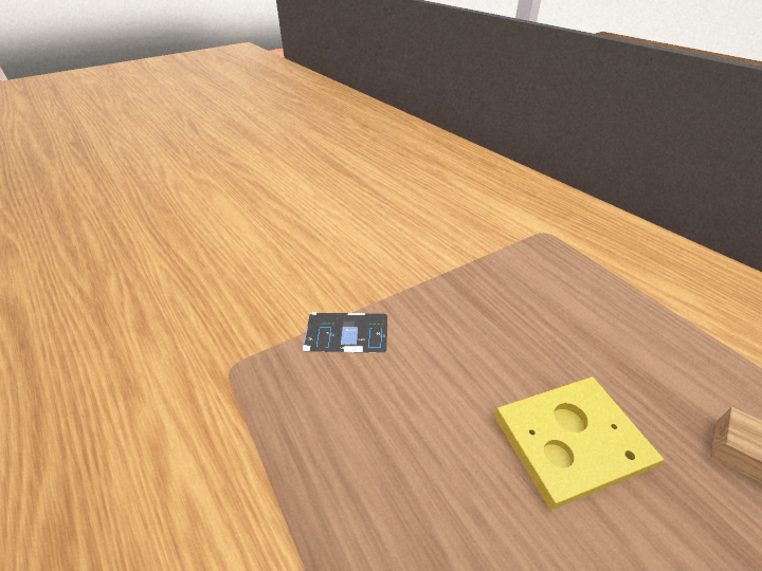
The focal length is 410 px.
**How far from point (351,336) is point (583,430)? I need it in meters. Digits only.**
0.228

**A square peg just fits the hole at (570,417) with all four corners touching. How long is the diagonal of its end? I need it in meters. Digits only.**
0.027

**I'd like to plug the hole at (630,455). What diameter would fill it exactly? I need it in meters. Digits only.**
0.007

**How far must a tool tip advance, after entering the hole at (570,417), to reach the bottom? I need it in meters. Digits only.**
0.010

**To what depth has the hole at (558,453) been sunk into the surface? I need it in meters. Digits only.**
0.008

